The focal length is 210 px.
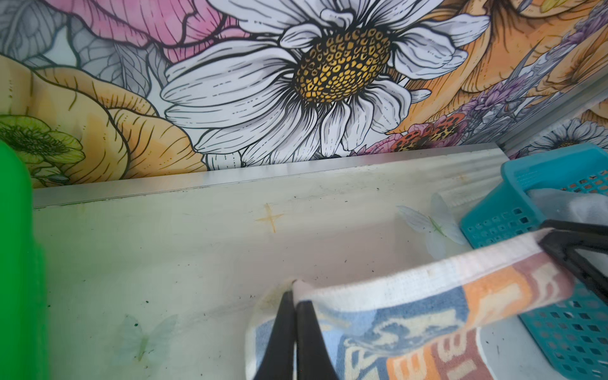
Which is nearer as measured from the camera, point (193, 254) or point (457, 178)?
point (193, 254)

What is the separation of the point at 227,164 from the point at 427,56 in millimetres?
270

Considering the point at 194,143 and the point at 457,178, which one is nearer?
the point at 194,143

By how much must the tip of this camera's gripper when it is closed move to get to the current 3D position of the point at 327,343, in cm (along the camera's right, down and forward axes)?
(2.4, 6.1, 6.6)

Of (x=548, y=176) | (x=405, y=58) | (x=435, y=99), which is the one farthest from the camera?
(x=548, y=176)

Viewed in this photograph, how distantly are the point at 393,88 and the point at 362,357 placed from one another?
27.8 centimetres

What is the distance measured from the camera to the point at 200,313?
0.190 metres

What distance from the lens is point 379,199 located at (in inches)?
12.44

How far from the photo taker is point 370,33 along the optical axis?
0.200 meters

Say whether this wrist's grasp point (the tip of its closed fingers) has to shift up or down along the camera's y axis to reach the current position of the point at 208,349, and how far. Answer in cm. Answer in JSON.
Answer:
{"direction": "down", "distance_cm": 8.0}

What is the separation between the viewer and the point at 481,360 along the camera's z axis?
0.238 meters

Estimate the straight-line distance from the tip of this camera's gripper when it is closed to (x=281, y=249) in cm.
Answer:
14.7

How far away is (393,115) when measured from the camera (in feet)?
1.039

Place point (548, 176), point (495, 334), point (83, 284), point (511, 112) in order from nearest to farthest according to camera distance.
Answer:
1. point (83, 284)
2. point (495, 334)
3. point (548, 176)
4. point (511, 112)

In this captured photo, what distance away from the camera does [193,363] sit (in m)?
0.173

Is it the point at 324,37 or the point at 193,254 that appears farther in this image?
the point at 193,254

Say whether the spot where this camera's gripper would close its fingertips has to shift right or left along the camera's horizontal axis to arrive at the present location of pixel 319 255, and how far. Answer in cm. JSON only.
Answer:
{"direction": "right", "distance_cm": 2.7}

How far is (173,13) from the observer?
0.145 metres

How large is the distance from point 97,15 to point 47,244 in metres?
0.181

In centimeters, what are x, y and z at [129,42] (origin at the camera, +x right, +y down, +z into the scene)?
(-11.7, -9.2, 15.0)

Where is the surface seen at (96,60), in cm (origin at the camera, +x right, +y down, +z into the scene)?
(-14.3, -8.2, 15.2)

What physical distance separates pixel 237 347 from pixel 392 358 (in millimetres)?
145

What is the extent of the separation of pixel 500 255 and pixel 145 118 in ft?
0.999

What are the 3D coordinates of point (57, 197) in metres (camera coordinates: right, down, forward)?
(-0.244, 0.014, 0.218)

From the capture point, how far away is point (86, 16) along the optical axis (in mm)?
133

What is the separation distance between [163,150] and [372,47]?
0.242 m

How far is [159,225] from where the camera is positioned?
21.7 centimetres
